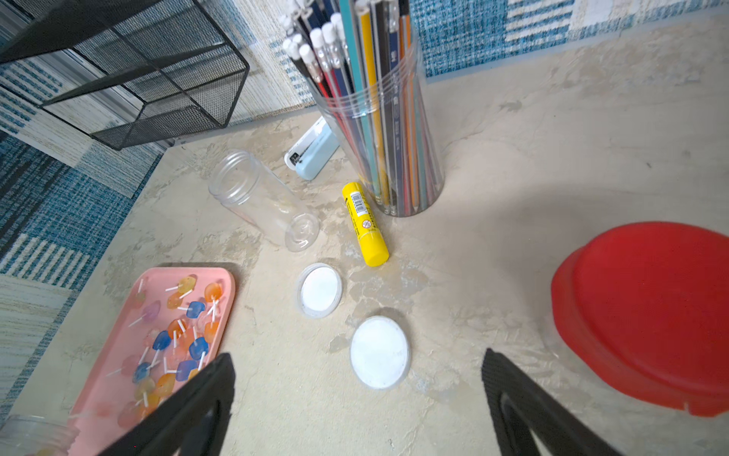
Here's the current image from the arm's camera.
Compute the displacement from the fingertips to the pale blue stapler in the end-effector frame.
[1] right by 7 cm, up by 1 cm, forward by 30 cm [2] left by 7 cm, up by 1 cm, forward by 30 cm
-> [2]
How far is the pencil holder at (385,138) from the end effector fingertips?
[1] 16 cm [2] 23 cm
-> [1]
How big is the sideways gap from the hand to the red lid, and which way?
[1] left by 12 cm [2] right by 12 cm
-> [2]
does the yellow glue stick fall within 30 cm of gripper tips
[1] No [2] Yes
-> [2]
